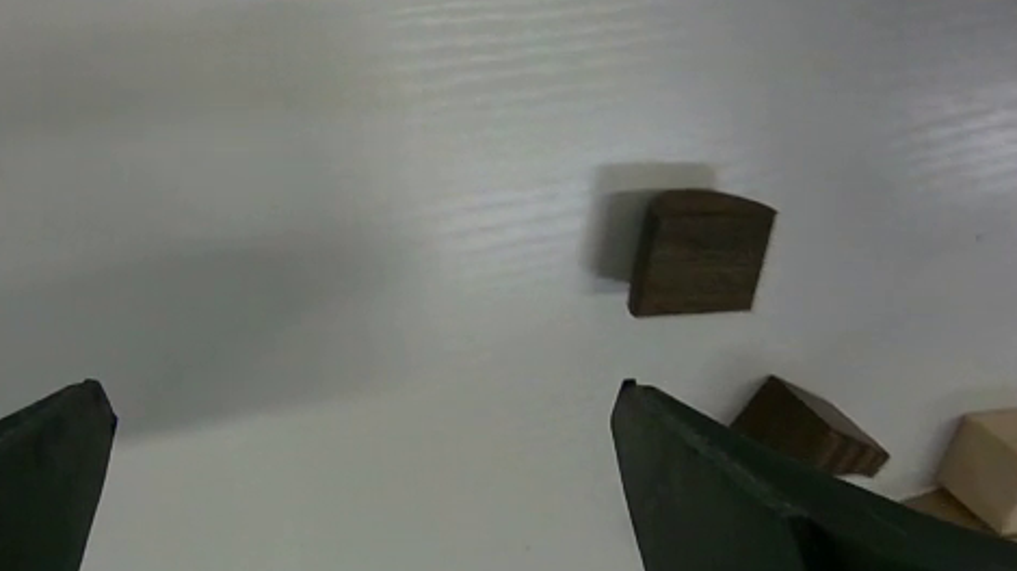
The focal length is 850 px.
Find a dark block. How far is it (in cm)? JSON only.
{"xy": [702, 251], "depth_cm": 21.5}
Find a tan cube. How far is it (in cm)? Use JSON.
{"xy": [1009, 463], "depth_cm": 27.7}
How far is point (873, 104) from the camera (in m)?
0.227
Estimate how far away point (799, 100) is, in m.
0.221
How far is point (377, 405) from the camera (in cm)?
23.6
